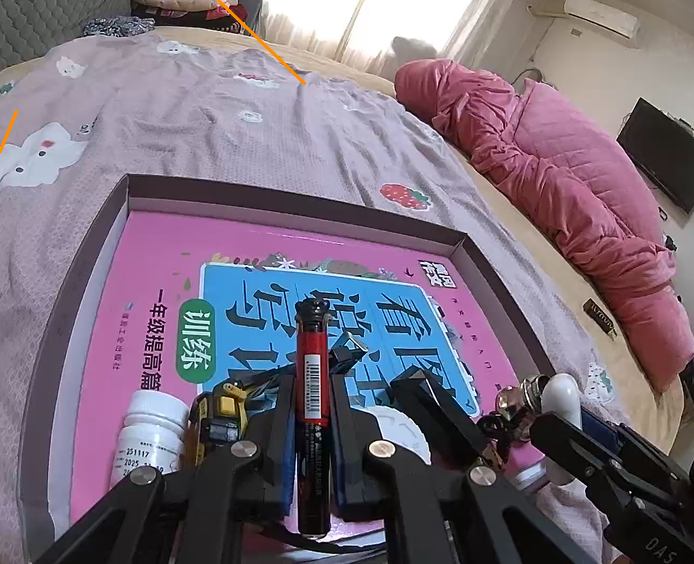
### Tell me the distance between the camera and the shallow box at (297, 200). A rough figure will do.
9 in

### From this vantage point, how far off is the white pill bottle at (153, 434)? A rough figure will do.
3 in

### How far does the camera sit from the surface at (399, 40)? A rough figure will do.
88 in

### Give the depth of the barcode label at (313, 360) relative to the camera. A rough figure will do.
4 in

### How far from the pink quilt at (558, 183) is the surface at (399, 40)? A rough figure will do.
96 in

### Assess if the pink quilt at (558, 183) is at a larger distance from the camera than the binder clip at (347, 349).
yes

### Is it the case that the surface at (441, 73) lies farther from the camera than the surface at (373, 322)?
yes

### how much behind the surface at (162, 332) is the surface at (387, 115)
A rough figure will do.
21 in

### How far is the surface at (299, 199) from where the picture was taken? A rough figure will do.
9 in

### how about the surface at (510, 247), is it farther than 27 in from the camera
no

